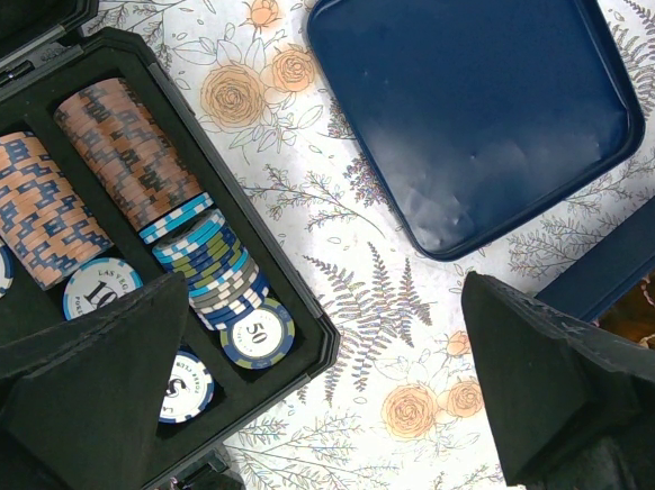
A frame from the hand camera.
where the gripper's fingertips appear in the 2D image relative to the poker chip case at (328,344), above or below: above
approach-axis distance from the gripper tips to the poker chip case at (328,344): 39 mm
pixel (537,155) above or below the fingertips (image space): above
